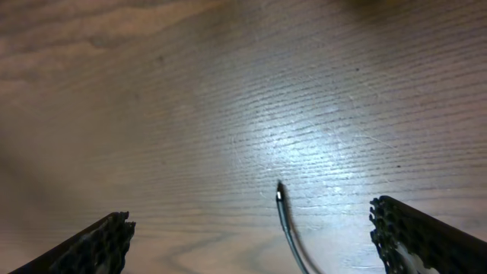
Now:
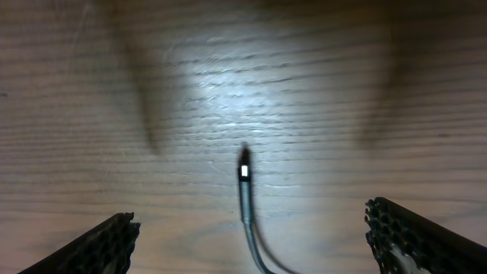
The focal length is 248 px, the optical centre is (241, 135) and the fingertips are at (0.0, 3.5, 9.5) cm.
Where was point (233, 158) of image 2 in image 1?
[274, 189]
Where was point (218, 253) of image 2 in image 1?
[276, 265]
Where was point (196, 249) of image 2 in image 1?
[261, 260]
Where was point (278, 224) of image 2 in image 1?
[313, 238]
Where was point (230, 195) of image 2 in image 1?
[276, 215]
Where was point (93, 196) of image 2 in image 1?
[196, 219]
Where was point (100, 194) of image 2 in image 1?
[201, 217]
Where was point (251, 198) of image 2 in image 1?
[288, 215]
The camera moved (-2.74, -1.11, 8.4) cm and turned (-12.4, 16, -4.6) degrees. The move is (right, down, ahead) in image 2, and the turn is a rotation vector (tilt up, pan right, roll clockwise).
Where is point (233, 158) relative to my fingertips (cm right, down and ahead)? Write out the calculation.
In image 1: (274, 189)
Lens distortion: small
Corrected for the turn = (274, 189) rotated by (12.4, -16, 4.6) degrees = (202, 134)
Shift in x = 202 - 233 = -31 px
Pixels from centre = 202 - 241 = -39 px
Depth = (focal length * move right - pixels from centre * move ahead) / shift = (248 * (-2.74) - (-39) * 8.4) / (-31) = (-679.52 - (-327.6)) / (-31) = -351.92 / (-31) = 11.4 cm
Right of the camera = (x - centre x) * depth / focal length = (233 - 241) * 11.4 / 248 = -0.4 cm
Down from the camera = (y - centre y) * depth / focal length = (158 - 135) * 11.4 / 248 = 1.1 cm
Offset = (right, down, depth) - fingertips = (-0.4, 1.1, 11.4) - (0.0, 3.5, 9.5) = (-0.4, -2.4, 1.9) cm
Between the fingers? no
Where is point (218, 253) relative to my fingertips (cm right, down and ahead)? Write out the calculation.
In image 1: (276, 265)
Lens distortion: small
Corrected for the turn = (276, 265) rotated by (12.4, -16, 4.6) degrees = (198, 202)
Shift in y = 202 - 253 = -51 px
Pixels from centre = 202 - 135 = 67 px
Depth = (focal length * move down - pixels from centre * move ahead) / shift = (248 * (-1.11) - 67 * 8.4) / (-51) = (-275.28 - 562.8) / (-51) = -838.08 / (-51) = 16.4 cm
Right of the camera = (x - centre x) * depth / focal length = (218 - 241) * 16.4 / 248 = -1.5 cm
Down from the camera = (y - centre y) * depth / focal length = (253 - 135) * 16.4 / 248 = 7.8 cm
Offset = (right, down, depth) - fingertips = (-1.5, 7.8, 16.4) - (0.0, 3.5, 9.5) = (-1.5, 4.3, 6.9) cm
Between the fingers? no
